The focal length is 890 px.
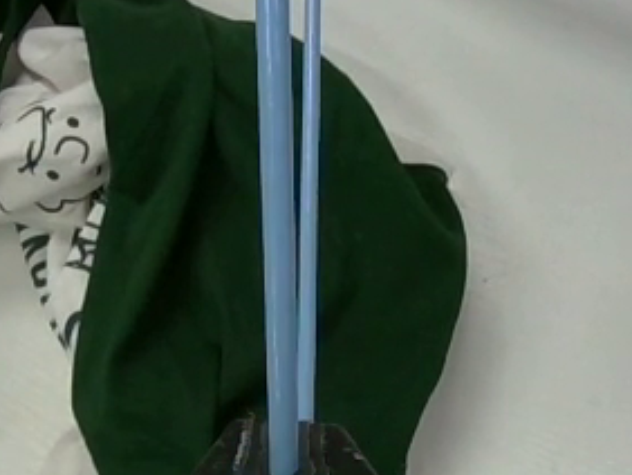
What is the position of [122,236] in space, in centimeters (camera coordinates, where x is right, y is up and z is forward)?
(-8.0, 0.0, 36.2)

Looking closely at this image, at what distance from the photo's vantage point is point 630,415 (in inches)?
15.85

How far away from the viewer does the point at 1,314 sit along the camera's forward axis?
0.445m

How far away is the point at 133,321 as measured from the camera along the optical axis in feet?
1.140

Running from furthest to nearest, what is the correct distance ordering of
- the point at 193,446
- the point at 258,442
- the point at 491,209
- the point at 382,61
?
the point at 382,61
the point at 491,209
the point at 193,446
the point at 258,442

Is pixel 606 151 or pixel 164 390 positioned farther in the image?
pixel 606 151

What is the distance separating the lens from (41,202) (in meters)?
0.403

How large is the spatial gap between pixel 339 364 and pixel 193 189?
9.5 cm

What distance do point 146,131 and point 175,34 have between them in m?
0.049

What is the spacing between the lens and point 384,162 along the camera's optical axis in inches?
15.25

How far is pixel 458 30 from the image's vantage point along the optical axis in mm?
471

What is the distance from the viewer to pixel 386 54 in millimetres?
471

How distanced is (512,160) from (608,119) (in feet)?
0.170

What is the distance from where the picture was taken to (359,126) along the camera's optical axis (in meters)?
0.390

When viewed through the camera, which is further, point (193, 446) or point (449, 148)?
point (449, 148)

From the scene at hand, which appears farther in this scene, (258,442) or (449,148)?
(449,148)

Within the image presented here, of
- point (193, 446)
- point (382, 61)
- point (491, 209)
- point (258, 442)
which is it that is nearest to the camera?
point (258, 442)

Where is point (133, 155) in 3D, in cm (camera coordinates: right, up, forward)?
(-7.4, 3.3, 36.1)

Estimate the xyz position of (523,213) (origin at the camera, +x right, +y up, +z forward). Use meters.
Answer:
(0.101, 0.011, 0.437)

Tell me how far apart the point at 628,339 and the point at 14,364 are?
29.9cm

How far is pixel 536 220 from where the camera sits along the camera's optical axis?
1.429ft

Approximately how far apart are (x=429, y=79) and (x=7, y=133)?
210 mm

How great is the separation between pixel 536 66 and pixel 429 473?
0.697ft
